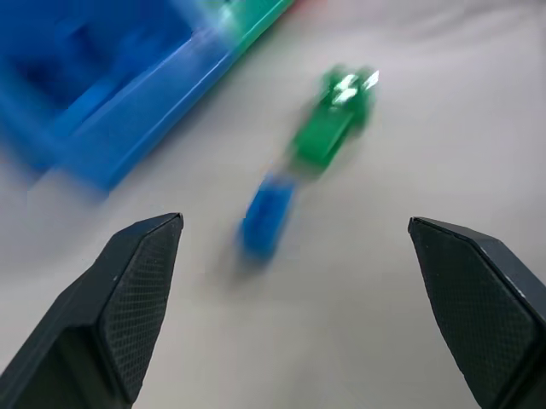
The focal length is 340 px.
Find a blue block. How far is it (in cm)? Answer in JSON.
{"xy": [265, 221], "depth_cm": 15.4}
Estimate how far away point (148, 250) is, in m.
0.08
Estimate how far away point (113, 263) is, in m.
0.07
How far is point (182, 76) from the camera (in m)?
0.18
